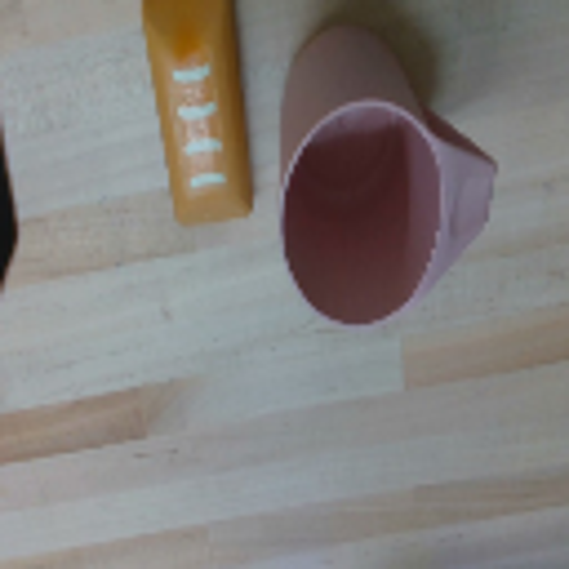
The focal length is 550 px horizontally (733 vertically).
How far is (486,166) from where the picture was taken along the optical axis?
26.3 centimetres

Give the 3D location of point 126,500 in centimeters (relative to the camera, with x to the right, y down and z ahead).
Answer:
(-12.5, 12.8, 43.6)

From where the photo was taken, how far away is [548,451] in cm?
42.2

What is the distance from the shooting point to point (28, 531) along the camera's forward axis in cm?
44.8

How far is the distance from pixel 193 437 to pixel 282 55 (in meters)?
0.22

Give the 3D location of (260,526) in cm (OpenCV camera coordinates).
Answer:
(-2.1, 14.8, 44.8)

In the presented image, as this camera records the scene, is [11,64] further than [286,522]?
No

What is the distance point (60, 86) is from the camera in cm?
32.0

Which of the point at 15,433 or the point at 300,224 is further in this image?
the point at 15,433

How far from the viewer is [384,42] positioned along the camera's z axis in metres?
0.31

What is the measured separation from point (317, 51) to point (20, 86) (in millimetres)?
173

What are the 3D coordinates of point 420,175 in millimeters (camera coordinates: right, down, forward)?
(72, -43, 293)

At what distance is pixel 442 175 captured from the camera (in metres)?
0.25

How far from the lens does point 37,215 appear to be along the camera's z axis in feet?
1.14

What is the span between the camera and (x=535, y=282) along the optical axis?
37.0cm

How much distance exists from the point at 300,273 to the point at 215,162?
8.2 cm

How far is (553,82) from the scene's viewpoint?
323 mm

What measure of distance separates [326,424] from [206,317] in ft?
0.36

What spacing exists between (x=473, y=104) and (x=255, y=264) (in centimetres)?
15.3

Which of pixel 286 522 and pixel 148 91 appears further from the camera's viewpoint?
pixel 286 522

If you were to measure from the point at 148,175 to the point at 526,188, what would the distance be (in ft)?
0.77
